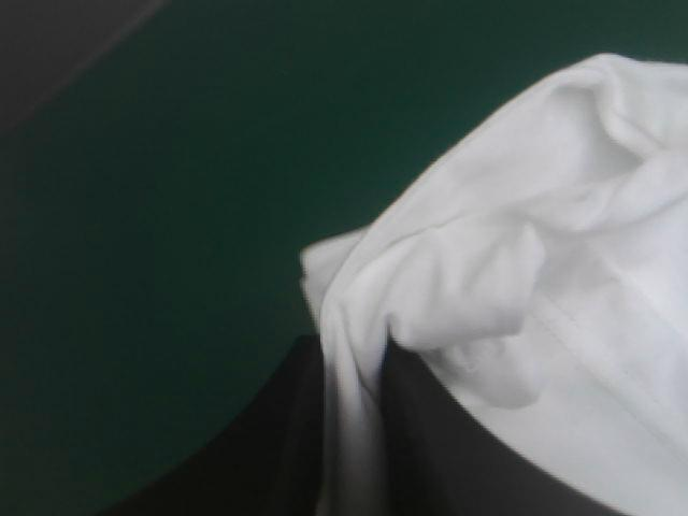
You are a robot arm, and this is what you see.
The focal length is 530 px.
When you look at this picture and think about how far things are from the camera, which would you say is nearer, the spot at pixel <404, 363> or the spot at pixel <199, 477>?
the spot at pixel <199, 477>

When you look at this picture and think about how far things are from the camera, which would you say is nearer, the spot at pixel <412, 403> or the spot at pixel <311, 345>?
the spot at pixel <412, 403>

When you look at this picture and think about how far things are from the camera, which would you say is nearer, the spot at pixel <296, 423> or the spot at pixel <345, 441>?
the spot at pixel <296, 423>

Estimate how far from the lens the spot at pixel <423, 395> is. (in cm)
around 9.0 cm

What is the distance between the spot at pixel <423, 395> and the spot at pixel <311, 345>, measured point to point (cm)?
around 2.9 cm

